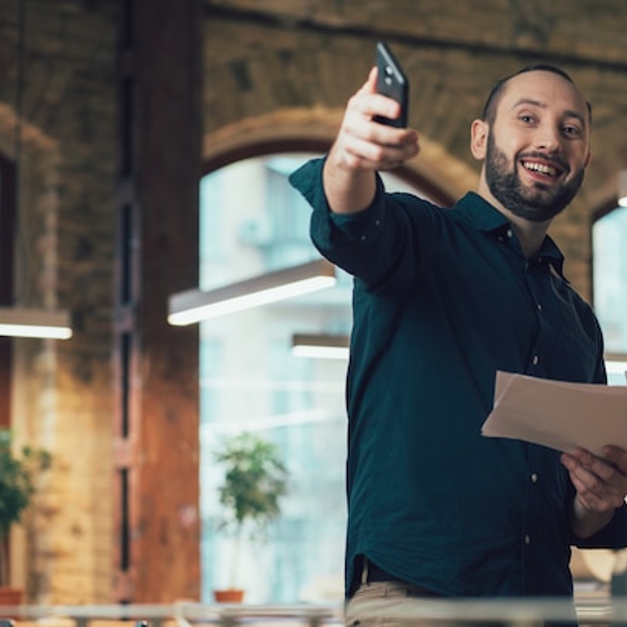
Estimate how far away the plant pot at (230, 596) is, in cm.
791.4
